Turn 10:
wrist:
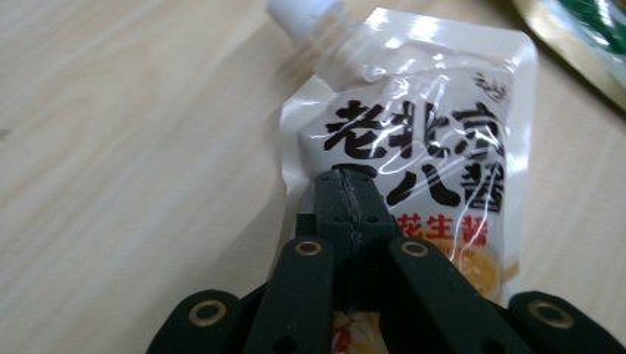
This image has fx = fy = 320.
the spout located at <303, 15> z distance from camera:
9.0 centimeters
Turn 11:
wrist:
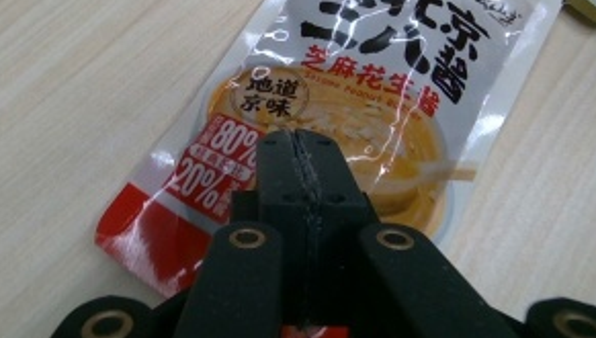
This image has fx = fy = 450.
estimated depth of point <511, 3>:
16.8 centimeters
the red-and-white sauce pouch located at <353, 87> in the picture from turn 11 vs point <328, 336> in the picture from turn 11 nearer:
point <328, 336> in the picture from turn 11
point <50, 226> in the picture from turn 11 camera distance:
13.0 centimeters
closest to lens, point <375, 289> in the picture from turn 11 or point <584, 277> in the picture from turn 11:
point <375, 289> in the picture from turn 11
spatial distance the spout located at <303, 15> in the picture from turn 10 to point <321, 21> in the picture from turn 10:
0.5 centimeters
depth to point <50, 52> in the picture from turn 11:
14.5 centimeters
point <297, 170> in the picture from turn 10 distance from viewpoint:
10.7 centimeters
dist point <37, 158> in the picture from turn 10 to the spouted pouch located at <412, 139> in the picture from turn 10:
12.7 centimeters
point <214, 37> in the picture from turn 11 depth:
15.6 centimeters
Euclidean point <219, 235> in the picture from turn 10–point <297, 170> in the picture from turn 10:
3.5 centimeters
